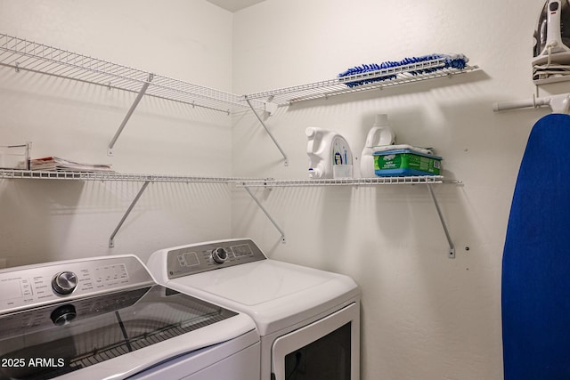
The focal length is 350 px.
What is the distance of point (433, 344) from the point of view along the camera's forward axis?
1539mm

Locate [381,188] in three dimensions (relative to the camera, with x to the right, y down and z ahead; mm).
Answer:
(470, -9, 1699)

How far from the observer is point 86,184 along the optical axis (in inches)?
64.4

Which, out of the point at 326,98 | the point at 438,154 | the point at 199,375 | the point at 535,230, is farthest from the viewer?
the point at 326,98

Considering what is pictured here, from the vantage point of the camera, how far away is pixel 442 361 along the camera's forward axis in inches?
59.7

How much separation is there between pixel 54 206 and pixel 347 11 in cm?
169

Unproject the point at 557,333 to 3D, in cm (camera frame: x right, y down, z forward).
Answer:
(93, 49, 120)

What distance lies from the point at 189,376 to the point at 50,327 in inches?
19.1

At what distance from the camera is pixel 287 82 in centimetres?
208

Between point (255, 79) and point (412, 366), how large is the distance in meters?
1.81

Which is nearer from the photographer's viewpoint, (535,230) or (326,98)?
(535,230)

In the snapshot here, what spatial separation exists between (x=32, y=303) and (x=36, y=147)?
65 cm

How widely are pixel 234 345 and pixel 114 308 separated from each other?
0.50m

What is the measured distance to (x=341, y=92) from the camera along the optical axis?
72.4 inches

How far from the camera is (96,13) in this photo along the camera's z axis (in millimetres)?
1670

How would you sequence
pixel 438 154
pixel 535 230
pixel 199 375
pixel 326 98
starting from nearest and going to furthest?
pixel 199 375
pixel 535 230
pixel 438 154
pixel 326 98

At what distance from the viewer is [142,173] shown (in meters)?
1.86

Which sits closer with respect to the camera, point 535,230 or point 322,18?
point 535,230

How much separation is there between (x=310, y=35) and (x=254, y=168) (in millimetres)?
858

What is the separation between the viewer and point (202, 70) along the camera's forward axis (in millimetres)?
2176

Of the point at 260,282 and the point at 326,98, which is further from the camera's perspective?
the point at 326,98

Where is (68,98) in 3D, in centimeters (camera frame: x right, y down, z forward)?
(-98, -41, 158)

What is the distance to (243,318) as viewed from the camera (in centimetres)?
118
